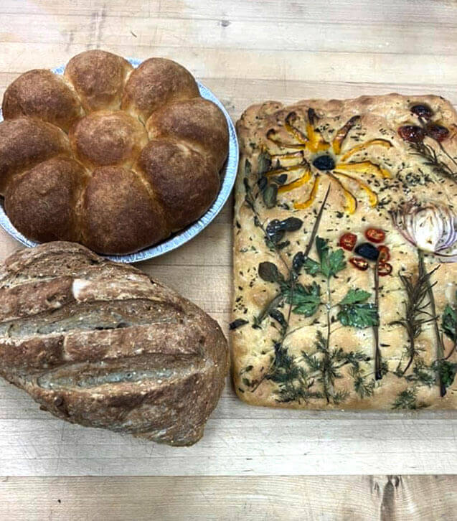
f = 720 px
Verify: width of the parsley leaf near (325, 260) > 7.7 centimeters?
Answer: no
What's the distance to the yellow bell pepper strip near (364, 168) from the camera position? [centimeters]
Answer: 73.7 centimeters
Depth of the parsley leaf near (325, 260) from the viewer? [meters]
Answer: 0.692 meters
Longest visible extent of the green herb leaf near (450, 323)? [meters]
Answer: 0.034 meters
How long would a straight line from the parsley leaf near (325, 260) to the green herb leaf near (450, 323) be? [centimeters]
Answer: 12.9 centimeters
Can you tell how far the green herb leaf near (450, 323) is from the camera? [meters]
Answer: 0.666 meters
